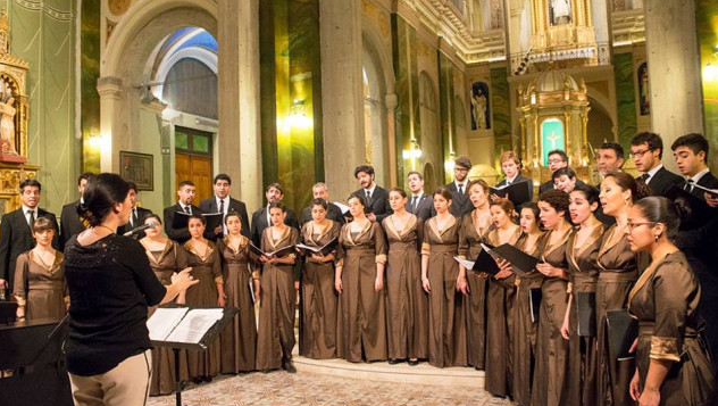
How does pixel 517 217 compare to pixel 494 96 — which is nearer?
pixel 517 217

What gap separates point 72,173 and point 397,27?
7.67 meters

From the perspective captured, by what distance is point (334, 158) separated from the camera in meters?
9.47

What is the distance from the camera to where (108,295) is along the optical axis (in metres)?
2.52

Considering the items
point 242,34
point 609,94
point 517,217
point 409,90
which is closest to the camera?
point 517,217

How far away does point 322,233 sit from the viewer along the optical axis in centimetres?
622

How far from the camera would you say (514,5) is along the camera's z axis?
22.3 m

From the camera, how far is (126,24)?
1154cm

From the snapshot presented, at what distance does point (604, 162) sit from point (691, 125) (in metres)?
2.02

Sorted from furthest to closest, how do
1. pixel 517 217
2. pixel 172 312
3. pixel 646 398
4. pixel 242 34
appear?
pixel 242 34 > pixel 517 217 > pixel 172 312 > pixel 646 398

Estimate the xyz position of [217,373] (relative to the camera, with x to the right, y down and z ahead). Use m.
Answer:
(-1.40, 1.69, 6.00)

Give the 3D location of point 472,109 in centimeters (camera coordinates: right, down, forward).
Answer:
(397, -327, 2120)

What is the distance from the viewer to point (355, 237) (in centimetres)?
605

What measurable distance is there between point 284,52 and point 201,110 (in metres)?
6.62

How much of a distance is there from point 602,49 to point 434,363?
59.0ft

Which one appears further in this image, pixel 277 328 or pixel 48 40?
pixel 48 40

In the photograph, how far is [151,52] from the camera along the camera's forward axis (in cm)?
1206

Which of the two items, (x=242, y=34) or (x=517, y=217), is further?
(x=242, y=34)

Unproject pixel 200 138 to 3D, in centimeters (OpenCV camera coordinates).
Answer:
(-415, -169, 1579)

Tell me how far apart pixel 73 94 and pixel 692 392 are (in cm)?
1135

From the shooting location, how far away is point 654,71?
6227mm

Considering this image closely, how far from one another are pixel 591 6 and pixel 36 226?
20669 mm

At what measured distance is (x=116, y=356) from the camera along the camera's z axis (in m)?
2.50
